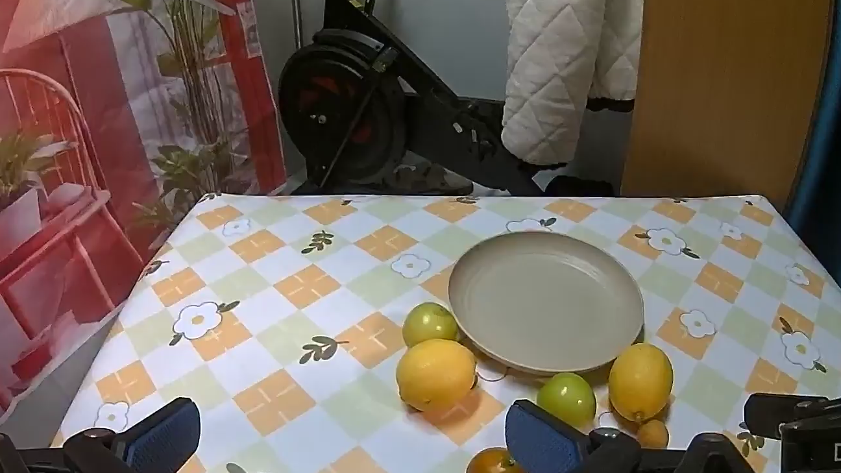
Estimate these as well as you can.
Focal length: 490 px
If the exercise bike located at (359,100) and the lemon located at (438,370) swapped places, would the exercise bike located at (359,100) end up closer to the camera than it is now?
=> Yes
In a camera frame with z pointing forward, is the z-offset from the exercise bike located at (359,100) to the lemon located at (438,370) negative or positive?
=> Negative
With only a small cloth at hand, which would be easier to cover completely, the beige plate located at (546,302) or the lemon located at (438,370)?
=> The lemon
